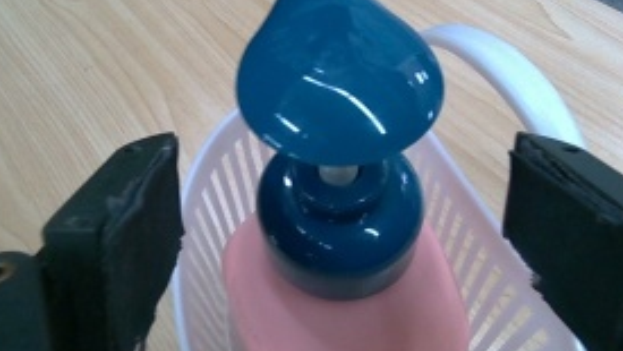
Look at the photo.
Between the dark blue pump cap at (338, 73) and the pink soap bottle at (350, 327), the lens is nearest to the dark blue pump cap.
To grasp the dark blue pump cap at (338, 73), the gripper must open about 2.7 centimeters.
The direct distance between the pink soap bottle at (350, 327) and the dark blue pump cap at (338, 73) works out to 7.6 centimeters.
